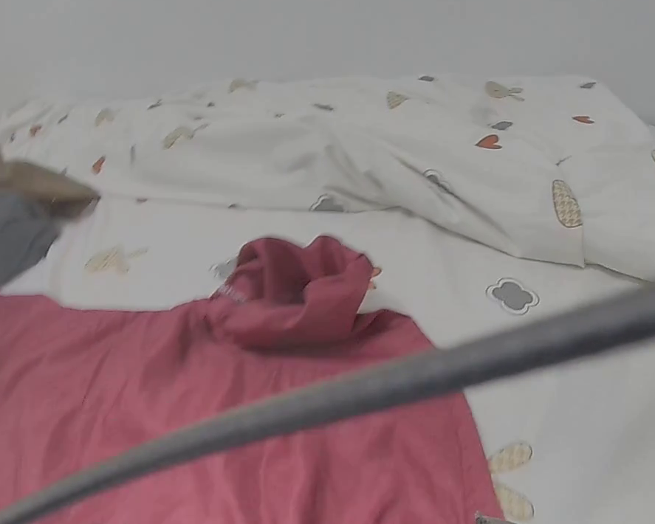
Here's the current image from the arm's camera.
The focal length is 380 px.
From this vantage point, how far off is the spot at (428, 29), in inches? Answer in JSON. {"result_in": 31.4}
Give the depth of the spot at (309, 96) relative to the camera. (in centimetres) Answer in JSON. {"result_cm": 77.1}
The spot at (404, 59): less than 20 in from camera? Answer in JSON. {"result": false}
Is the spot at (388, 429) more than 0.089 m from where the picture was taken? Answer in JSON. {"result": true}
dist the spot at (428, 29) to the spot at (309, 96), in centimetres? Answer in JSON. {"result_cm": 31.6}
